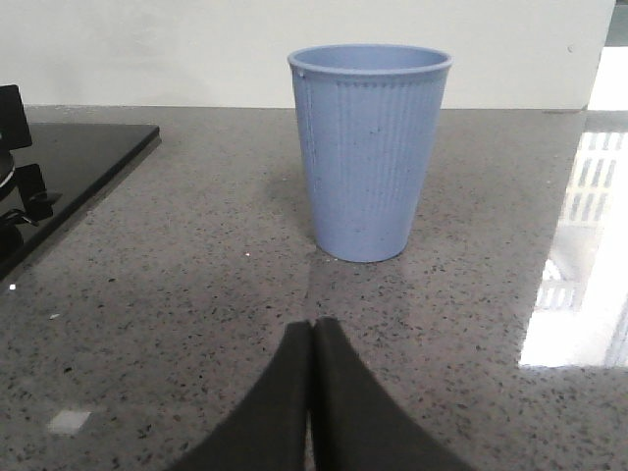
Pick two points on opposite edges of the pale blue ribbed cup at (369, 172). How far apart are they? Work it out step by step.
Actual span ≈ 12.4 cm
Edges: (369, 44), (369, 262)
Span in the image = 262 - 44 = 218 px
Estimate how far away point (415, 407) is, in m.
0.185
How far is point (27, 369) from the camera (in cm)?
20.1
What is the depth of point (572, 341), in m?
0.218
